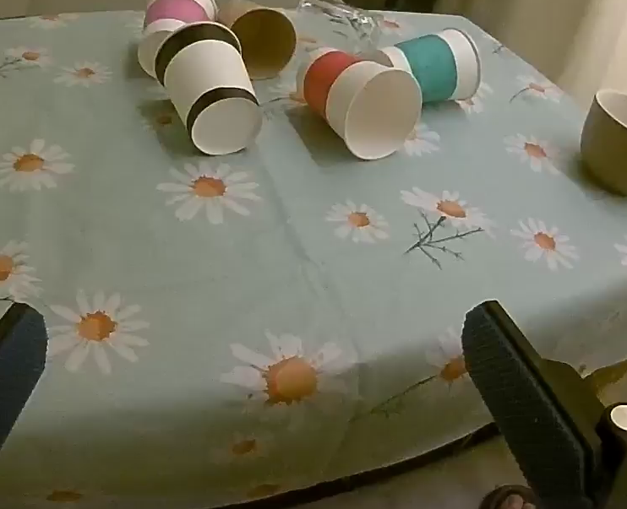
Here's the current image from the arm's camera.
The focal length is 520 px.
quick check: point (620, 240) or point (149, 412) closer to cam?
point (149, 412)
quick check: point (462, 138) or point (618, 29) closer to cam?
point (462, 138)
quick check: point (161, 102) or point (45, 7) closer to cam?
point (161, 102)
How far do you reckon point (95, 426) is from point (618, 29)?
around 42.9 in
